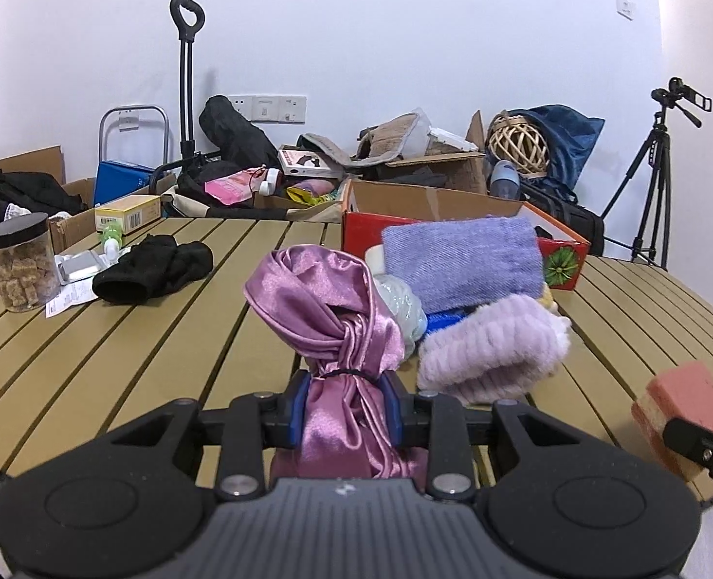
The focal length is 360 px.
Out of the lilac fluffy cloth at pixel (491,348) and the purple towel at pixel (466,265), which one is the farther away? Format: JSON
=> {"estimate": "purple towel"}
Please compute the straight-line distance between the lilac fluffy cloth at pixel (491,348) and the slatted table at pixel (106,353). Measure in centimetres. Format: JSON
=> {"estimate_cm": 29.7}
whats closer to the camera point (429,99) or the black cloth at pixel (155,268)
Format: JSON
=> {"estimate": "black cloth at pixel (155,268)"}
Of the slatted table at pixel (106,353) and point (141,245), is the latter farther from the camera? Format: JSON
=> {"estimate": true}
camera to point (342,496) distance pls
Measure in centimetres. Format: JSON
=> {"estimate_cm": 5.7}
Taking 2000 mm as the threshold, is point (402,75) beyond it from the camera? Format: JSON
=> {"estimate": false}
